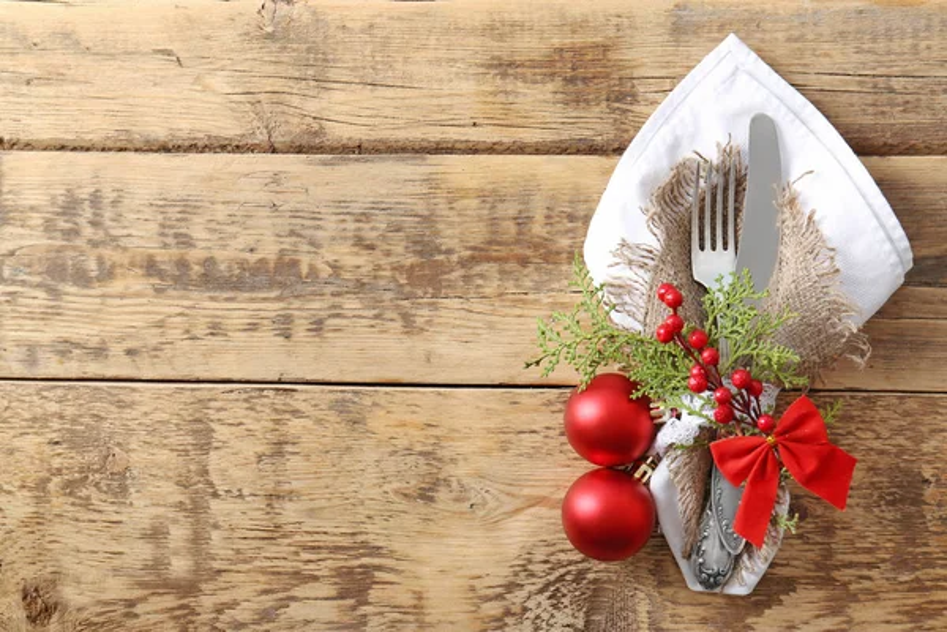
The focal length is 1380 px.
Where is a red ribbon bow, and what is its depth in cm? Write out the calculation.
Position in the image: (793, 455)
Opposite edges: (734, 485), (829, 443)
Size in the image = √((829 − 734)² + (485 − 443)²) = 104 px
True size ≈ 4.6 cm
Distance from the camera = focal length × true size / size in the image = 1380 × 4.6 / 104 = 61.0 cm
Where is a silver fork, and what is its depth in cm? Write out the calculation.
Position in the image: (709, 275)
Opposite edges: (712, 165), (718, 588)
Size in the image = √((718 − 712)² + (588 − 165)²) = 423 px
True size ≈ 20.0 cm
Distance from the camera = focal length × true size / size in the image = 1380 × 20.0 / 423 = 65.2 cm
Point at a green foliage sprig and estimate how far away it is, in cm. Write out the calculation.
Position in the image: (652, 356)
Opposite edges: (539, 340), (797, 356)
Size in the image = √((797 − 539)² + (356 − 340)²) = 258 px
True size ≈ 12.0 cm
Distance from the camera = focal length × true size / size in the image = 1380 × 12.0 / 258 = 64.2 cm
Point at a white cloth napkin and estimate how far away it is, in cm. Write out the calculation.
Position in the image: (802, 152)
Opposite edges: (641, 130), (906, 237)
Size in the image = √((906 − 641)² + (237 − 130)²) = 286 px
True size ≈ 13.9 cm
Distance from the camera = focal length × true size / size in the image = 1380 × 13.9 / 286 = 67.1 cm
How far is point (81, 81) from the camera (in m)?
0.704
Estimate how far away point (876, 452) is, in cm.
68.0
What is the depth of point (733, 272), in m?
0.632
